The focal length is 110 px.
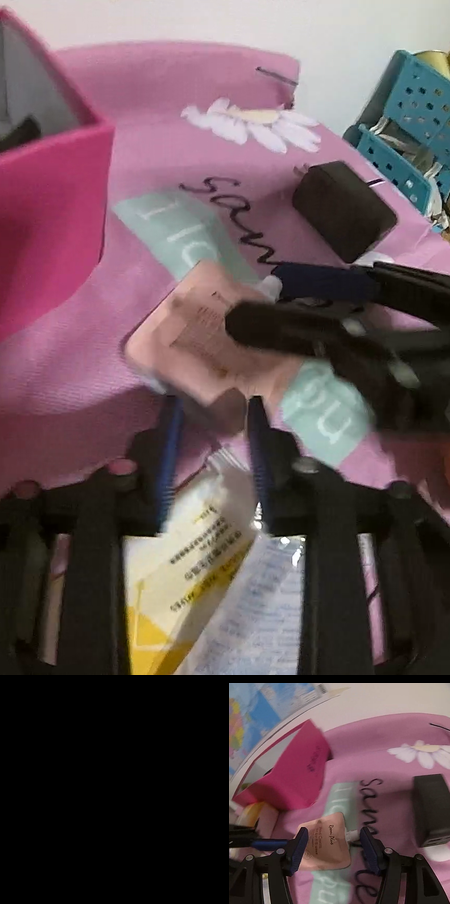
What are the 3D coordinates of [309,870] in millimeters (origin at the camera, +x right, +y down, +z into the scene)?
(-36, 96, 113)

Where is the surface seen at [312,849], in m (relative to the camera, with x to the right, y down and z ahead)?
(-0.035, 0.074, 0.132)

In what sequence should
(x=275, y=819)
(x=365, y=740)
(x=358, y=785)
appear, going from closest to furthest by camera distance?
(x=358, y=785), (x=275, y=819), (x=365, y=740)

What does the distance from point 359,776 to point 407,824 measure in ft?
0.360

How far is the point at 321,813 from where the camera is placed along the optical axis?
0.536 ft

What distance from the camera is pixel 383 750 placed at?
7.93 inches

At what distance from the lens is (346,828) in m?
0.134

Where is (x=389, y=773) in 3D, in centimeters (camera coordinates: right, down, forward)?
(7.8, -3.2, 16.2)

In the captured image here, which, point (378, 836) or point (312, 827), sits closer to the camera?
point (378, 836)

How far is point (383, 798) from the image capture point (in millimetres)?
138

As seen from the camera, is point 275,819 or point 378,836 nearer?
point 378,836

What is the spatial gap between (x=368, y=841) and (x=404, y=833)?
0.047 metres

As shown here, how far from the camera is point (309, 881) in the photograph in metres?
0.103

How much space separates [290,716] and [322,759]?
0.167 m

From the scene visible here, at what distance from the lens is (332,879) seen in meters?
0.097

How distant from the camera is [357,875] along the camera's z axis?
91mm

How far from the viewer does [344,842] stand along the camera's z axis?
0.407 ft

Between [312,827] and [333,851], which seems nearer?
[333,851]

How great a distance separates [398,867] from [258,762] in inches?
18.25

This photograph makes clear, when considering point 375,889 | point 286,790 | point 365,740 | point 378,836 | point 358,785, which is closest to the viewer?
point 375,889

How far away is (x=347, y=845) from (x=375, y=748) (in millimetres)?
218

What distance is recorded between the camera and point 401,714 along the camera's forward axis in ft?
0.588

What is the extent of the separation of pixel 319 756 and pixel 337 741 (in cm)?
7.2
